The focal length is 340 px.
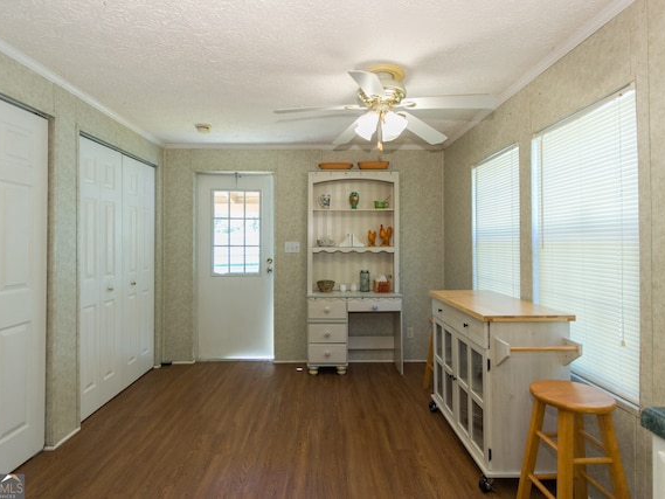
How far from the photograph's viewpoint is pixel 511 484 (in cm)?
189

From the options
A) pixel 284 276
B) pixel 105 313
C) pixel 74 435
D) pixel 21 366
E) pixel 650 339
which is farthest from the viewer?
pixel 284 276

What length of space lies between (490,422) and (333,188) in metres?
2.75

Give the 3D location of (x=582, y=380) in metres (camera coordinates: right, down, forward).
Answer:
(1.32, 0.69, 1.84)

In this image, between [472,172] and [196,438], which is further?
[472,172]

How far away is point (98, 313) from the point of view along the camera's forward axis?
2.71 metres

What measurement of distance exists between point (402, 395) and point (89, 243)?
2.85 metres

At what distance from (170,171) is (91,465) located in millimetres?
2813

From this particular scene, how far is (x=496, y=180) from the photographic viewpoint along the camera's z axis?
2.77 meters

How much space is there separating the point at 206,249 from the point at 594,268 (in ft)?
11.5

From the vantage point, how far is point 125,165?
3.06m

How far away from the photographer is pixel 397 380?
3.35m

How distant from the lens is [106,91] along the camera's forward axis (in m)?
2.43

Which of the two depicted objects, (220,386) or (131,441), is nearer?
(131,441)

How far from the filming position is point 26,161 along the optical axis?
1998mm

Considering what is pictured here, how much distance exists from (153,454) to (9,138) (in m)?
2.07

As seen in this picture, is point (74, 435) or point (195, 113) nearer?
point (74, 435)

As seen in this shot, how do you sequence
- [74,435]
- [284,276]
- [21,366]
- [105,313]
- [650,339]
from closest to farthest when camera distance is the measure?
[650,339], [21,366], [74,435], [105,313], [284,276]

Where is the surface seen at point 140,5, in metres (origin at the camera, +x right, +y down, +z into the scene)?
(-0.88, -1.12, 1.54)

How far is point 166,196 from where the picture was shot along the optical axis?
12.3ft

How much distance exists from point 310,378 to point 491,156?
260 centimetres

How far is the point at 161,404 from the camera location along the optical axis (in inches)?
110

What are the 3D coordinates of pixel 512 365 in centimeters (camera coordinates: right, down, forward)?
(92, 59, 178)
